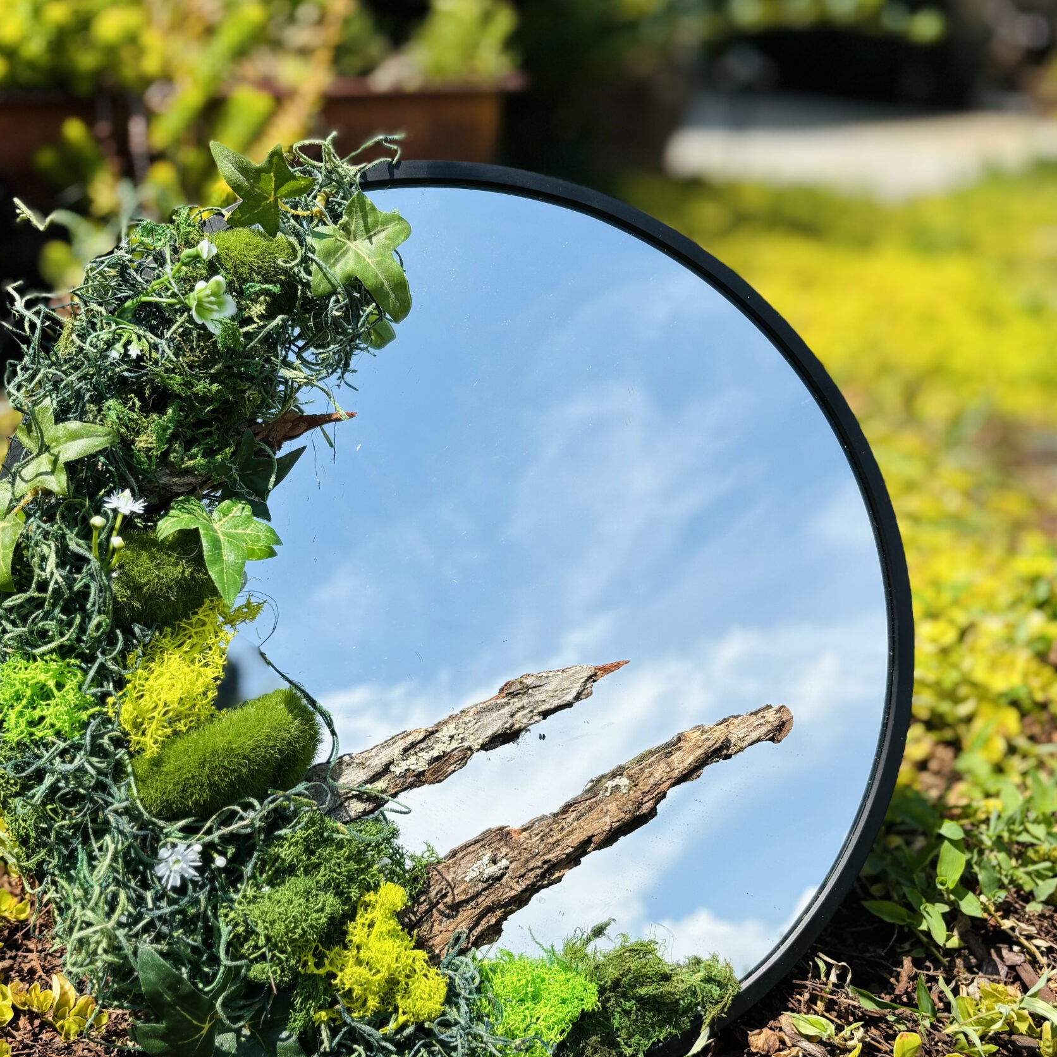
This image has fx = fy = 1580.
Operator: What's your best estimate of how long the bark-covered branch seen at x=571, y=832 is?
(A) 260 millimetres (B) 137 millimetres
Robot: (B) 137 millimetres
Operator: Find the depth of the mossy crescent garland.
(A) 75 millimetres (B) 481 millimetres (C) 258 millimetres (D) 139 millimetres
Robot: (B) 481 millimetres
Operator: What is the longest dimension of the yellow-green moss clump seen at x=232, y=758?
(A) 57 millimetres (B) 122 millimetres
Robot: (A) 57 millimetres
